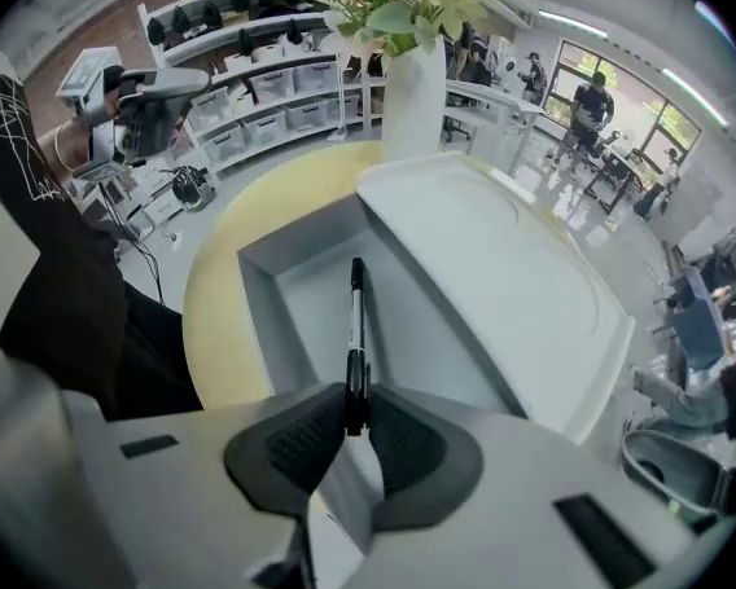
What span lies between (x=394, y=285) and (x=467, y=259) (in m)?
0.074

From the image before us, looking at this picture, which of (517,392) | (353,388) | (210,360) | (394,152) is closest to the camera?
(517,392)

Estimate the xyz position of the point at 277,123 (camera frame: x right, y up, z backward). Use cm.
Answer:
(-93.2, 179.9, -150.5)

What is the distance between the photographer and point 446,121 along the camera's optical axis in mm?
1844

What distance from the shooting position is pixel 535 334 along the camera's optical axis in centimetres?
8.7

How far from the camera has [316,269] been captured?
0.632 ft

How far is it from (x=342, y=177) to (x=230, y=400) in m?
0.322

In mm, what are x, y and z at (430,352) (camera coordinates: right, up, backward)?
(49, -46, -146)

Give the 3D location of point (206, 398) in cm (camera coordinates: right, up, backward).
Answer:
(-14.3, -9.5, -13.1)

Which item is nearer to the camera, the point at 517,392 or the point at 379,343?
the point at 517,392

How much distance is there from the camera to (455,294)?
10.2cm

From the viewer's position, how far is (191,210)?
1397 millimetres

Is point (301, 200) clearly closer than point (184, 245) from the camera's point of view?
Yes

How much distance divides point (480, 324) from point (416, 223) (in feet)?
0.249

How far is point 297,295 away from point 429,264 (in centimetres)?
12.9

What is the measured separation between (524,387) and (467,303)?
5.2 centimetres

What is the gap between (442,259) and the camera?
11.2 centimetres

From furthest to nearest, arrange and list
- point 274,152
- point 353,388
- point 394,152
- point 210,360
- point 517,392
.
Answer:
1. point 274,152
2. point 394,152
3. point 210,360
4. point 353,388
5. point 517,392

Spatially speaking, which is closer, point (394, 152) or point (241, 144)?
point (394, 152)

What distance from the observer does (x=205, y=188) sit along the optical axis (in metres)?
1.369

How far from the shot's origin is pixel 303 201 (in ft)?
0.821

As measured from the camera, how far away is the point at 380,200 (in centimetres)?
13.9

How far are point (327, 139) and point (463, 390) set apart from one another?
2.642m
